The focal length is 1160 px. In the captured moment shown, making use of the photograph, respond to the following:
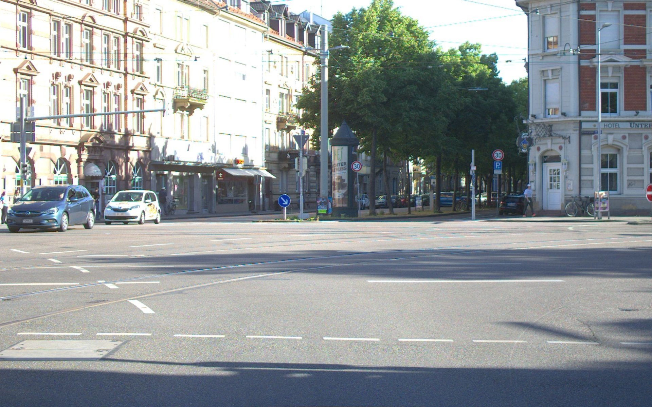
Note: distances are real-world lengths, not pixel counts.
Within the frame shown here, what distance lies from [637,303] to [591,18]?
148 ft

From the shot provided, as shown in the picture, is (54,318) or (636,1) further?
(636,1)

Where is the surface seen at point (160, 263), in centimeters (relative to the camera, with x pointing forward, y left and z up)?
(2015, 283, -110)

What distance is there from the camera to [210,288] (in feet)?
52.0

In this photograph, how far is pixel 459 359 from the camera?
32.4 ft

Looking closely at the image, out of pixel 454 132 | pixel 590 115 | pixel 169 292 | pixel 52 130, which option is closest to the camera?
pixel 169 292

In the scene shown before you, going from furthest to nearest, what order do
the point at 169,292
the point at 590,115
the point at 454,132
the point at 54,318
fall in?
1. the point at 454,132
2. the point at 590,115
3. the point at 169,292
4. the point at 54,318

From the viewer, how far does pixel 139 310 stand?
12924 mm

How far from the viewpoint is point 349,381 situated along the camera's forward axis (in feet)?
28.6

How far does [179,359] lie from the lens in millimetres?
9484

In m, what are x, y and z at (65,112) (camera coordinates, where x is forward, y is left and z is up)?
(65.43, 14.54, 4.88)

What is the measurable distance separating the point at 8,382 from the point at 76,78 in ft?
196

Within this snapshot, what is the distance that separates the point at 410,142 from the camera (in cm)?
7787

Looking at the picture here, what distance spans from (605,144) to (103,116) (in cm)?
2977

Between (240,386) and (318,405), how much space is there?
2.89ft

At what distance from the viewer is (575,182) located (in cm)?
5792

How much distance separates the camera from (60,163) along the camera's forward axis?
2527 inches

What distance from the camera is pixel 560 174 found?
5917cm

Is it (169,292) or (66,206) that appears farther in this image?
(66,206)

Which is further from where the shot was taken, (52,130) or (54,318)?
(52,130)

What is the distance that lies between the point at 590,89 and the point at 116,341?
1958 inches

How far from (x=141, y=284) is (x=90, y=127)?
52.9 metres

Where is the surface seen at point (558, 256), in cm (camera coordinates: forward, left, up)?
(2245, -453, -110)
